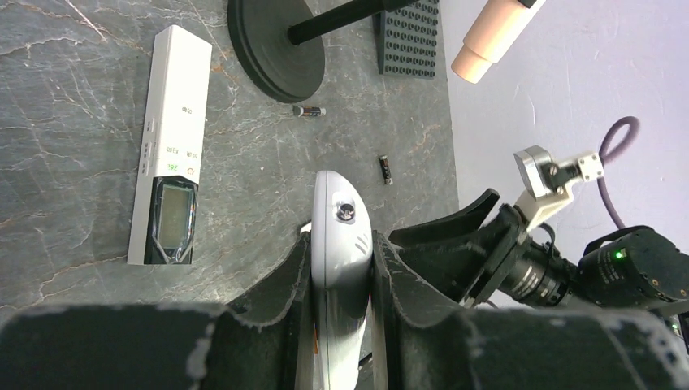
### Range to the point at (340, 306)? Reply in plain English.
About 10.7 cm.

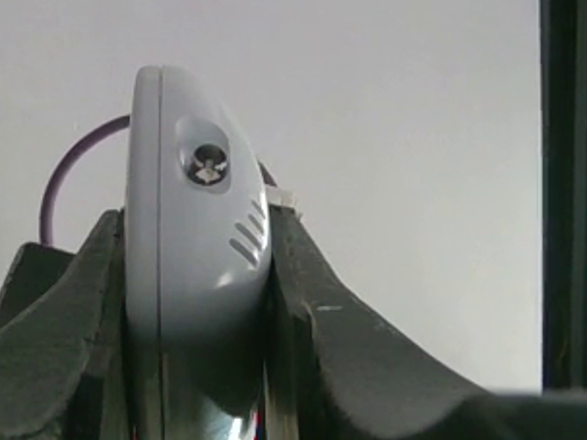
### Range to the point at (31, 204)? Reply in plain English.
About 78.3 cm.

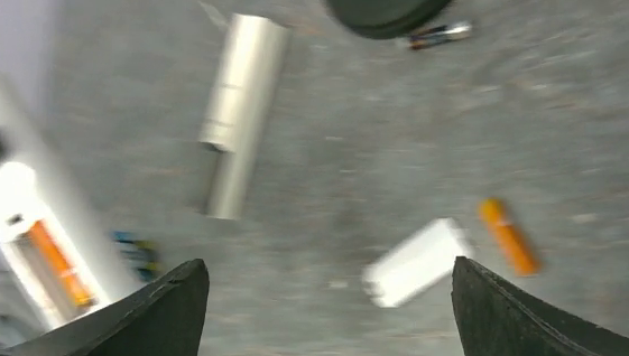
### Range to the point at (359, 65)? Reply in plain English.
About 32.1 cm.

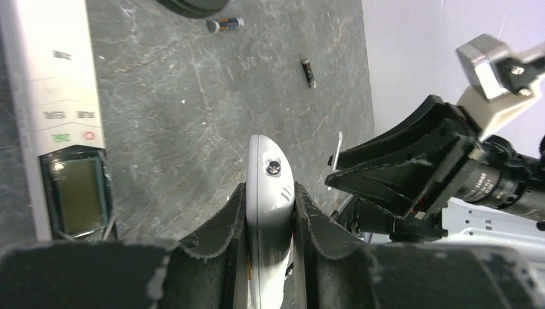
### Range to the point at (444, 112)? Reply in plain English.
About 24.8 cm.

